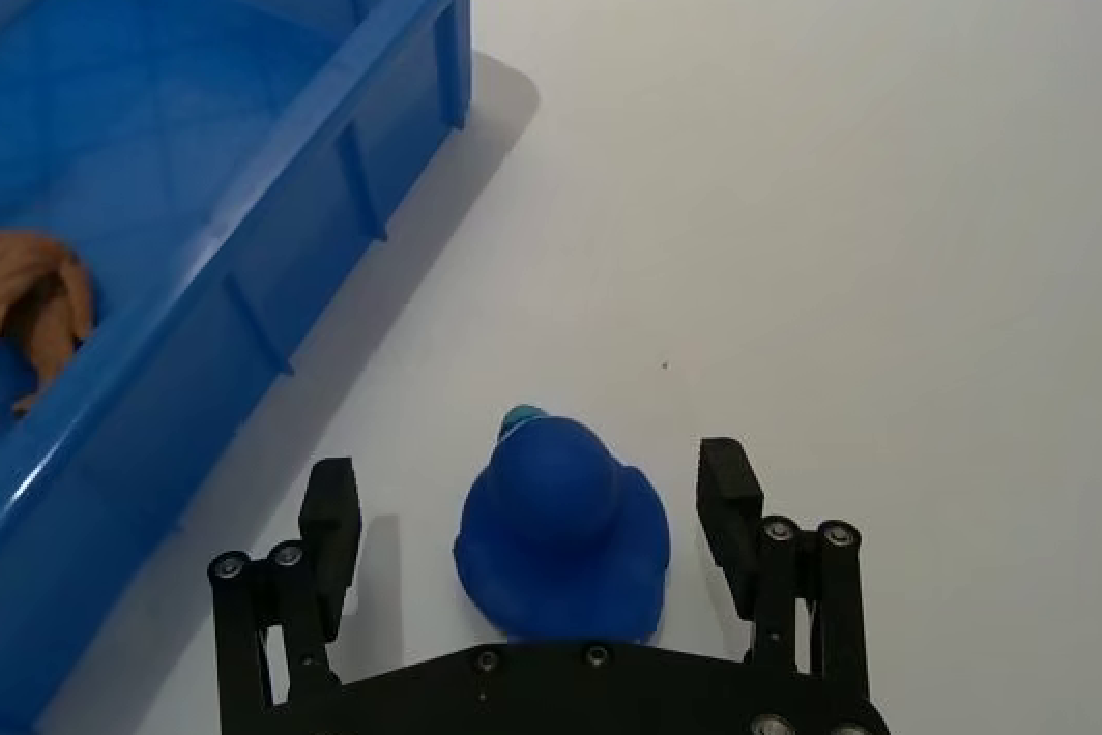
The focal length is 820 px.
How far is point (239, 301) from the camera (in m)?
0.177
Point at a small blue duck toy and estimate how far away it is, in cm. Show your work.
Location: (560, 551)
Edge pixels: (464, 507), (667, 558)
Size in the image = √((667 - 464)² + (558 - 507)²) = 209 px
True size ≈ 4.5 cm
Distance from the camera = focal length × true size / size in the image = 820 × 4.5 / 209 = 17.7 cm
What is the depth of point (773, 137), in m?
0.262
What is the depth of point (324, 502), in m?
0.157
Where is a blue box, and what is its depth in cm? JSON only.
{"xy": [160, 30], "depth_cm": 27.7}
